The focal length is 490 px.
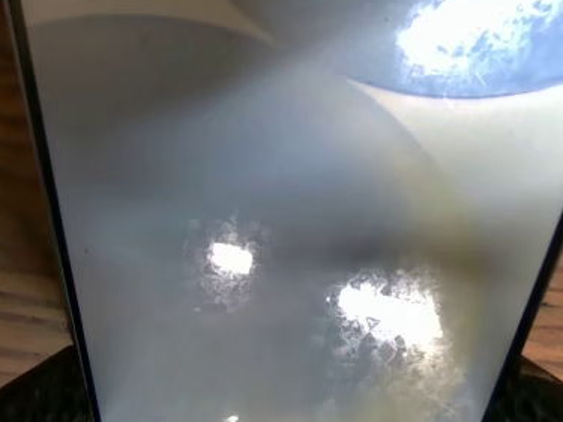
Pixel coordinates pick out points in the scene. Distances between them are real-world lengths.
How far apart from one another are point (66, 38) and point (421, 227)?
5.5 centimetres

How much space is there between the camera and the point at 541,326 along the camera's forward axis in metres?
0.11

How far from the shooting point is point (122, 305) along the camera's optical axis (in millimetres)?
81

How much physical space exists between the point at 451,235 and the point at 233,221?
33 mm

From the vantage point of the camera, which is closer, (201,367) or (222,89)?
(222,89)

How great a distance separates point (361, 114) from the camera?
0.07m

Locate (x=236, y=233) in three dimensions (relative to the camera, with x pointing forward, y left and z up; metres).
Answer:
(0.075, 0.007, -0.003)

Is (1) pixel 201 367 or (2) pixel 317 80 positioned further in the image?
(1) pixel 201 367

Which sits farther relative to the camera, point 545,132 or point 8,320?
point 8,320

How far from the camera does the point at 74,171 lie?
7.0cm

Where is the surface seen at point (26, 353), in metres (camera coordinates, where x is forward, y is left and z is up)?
(0.103, 0.053, -0.030)

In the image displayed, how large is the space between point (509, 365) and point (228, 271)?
0.173ft

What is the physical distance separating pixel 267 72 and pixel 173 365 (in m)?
0.06

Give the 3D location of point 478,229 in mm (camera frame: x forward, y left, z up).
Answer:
(73, -30, -3)

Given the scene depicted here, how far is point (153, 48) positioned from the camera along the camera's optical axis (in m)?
0.06

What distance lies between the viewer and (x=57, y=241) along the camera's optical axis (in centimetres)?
7.5

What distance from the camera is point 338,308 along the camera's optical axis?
81 mm

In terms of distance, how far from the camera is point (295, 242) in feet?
0.25

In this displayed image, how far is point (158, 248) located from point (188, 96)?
0.03m

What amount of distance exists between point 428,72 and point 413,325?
1.68 inches

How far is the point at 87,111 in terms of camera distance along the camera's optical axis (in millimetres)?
66
